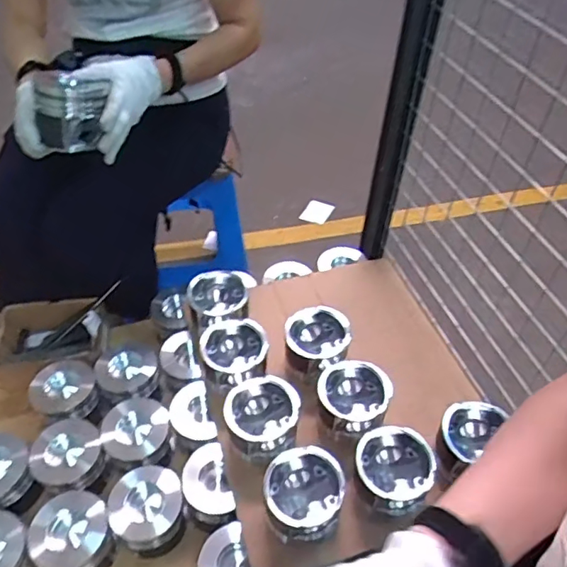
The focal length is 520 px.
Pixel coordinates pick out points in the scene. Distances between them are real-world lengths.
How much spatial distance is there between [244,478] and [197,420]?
0.501 ft

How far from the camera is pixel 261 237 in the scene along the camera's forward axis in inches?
64.80

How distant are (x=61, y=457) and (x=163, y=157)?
0.602m

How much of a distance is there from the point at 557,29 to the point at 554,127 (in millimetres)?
111

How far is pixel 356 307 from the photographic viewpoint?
1.042 m

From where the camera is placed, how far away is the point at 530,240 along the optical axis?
2.331 feet

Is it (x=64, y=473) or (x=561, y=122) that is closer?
(x=561, y=122)

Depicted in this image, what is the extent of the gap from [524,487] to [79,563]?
69.0cm

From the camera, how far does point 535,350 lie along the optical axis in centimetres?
76.0

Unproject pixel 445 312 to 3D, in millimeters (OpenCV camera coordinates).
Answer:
(310, 56, 1003)

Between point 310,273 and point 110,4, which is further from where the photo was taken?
point 310,273

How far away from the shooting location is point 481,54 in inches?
27.33

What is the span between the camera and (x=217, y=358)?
94.4 cm

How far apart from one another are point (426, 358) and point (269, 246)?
0.786 m

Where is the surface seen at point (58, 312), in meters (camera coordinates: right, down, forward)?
(-0.466, 0.059, 1.085)

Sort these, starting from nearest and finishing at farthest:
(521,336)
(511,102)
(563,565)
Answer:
1. (563,565)
2. (511,102)
3. (521,336)

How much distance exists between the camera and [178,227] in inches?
65.39

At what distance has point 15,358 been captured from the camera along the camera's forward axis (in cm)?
101.5

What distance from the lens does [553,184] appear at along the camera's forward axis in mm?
657

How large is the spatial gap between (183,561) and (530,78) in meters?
0.870

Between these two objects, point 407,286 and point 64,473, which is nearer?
point 64,473

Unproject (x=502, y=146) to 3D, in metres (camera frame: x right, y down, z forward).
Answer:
(0.305, -0.191, 0.730)

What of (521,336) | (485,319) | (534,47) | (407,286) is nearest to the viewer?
(534,47)
